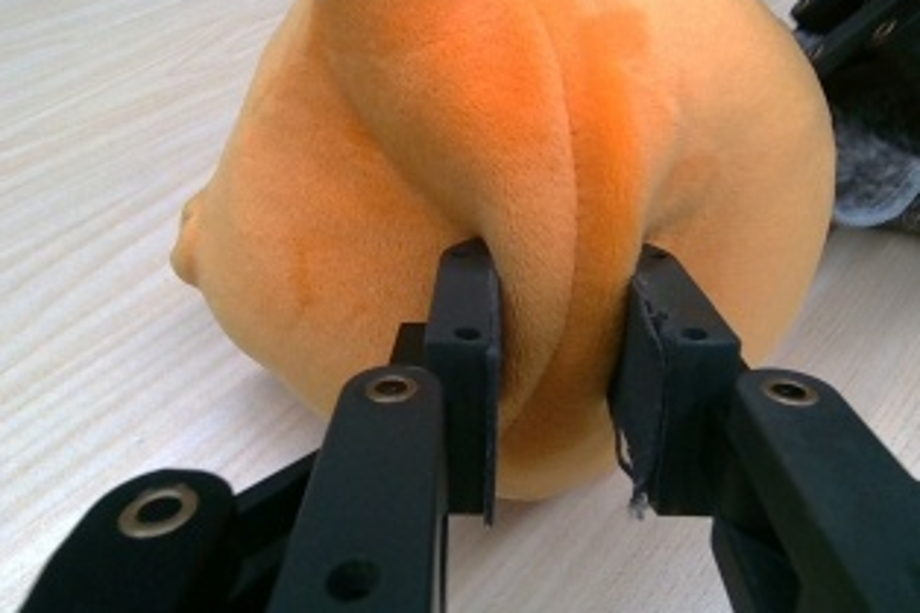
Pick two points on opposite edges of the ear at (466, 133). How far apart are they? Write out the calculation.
True span ≈ 2.8 cm
Edges: (386, 152), (563, 111)
Span in the image = √((563 - 386)² + (152 - 111)²) = 182 px
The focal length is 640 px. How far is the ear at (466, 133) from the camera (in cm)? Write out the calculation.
Distance = focal length · true span / span in the image = 640 · 2.8 / 182 = 9.8 cm
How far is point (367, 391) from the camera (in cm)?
7.0
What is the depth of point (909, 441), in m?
0.173
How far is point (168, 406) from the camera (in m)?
0.168
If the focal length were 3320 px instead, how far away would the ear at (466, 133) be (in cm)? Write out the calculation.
Distance = focal length · true span / span in the image = 3320 · 2.8 / 182 = 51.1 cm
